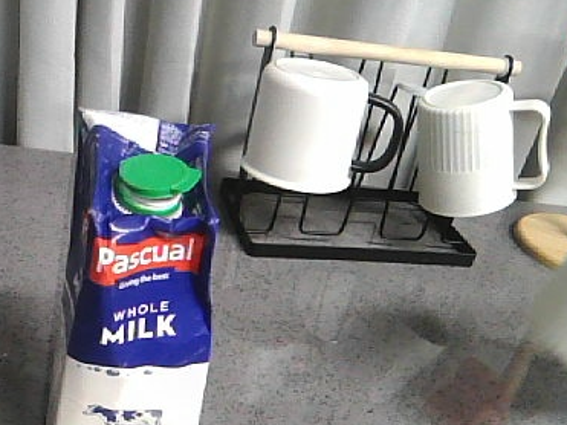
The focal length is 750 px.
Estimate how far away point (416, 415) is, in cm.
52.0
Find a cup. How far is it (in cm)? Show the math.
Pixel: (312, 100)
Edge pixels: (312, 193), (341, 66)
Apparent size = sqrt((341 - 312)^2 + (193 - 66)^2) = 130 px
Physical size ≈ 10.3 cm
Depth = focal length * physical size / apparent size = 750 * 10.3 / 130 = 59.4 cm
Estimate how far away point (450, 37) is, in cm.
78.0
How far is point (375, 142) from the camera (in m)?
0.66
